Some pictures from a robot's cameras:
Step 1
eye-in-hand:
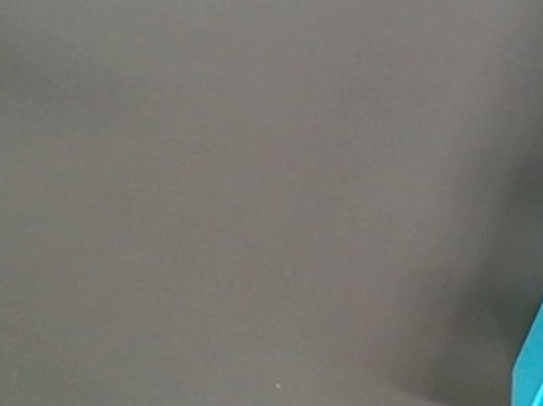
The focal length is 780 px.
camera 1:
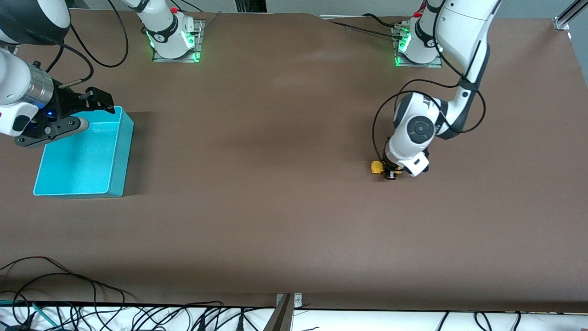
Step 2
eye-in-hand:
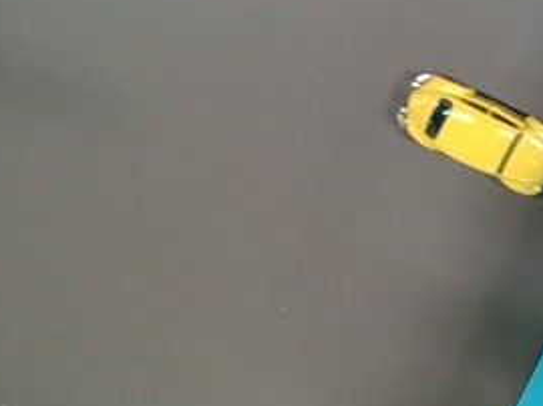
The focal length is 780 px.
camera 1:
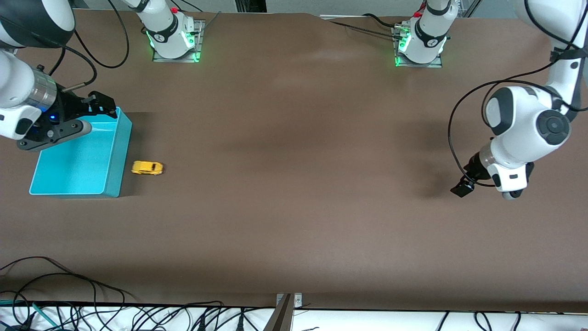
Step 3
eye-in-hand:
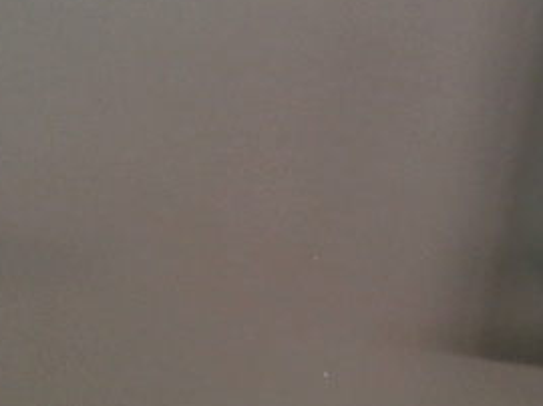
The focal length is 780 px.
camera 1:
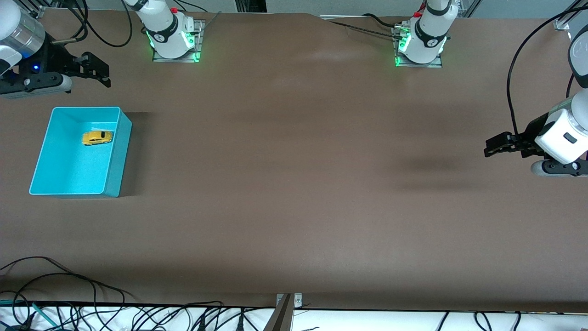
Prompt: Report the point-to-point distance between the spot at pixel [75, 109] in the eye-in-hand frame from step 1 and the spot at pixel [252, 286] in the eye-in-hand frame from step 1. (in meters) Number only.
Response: 0.176

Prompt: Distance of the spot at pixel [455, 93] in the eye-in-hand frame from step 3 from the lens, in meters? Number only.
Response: 0.549

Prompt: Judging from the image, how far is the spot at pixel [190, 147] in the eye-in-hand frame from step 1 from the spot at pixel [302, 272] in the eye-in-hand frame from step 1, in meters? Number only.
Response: 0.120

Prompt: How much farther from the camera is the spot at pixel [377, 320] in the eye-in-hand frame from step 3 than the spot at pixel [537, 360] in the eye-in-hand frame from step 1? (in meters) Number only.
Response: 0.117

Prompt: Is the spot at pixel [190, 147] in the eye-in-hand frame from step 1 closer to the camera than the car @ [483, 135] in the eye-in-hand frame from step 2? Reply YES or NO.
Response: NO

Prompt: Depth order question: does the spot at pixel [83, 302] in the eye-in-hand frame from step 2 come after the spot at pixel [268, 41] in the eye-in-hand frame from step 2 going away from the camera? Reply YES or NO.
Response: YES

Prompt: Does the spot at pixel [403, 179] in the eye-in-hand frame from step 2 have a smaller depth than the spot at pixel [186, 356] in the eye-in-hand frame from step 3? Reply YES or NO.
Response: YES

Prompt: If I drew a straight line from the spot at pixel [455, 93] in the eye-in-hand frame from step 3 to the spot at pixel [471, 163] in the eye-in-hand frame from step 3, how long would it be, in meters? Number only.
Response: 0.054

